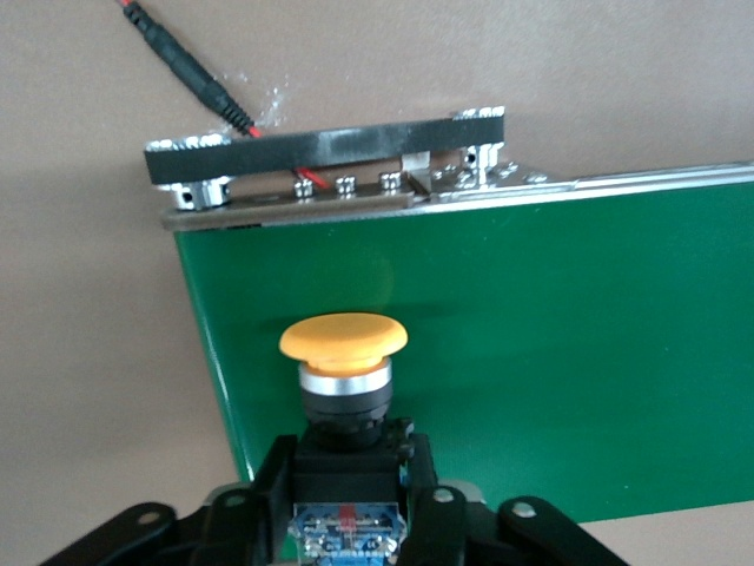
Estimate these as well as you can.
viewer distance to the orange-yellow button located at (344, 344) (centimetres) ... 13.1
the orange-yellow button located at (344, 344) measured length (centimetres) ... 3.8
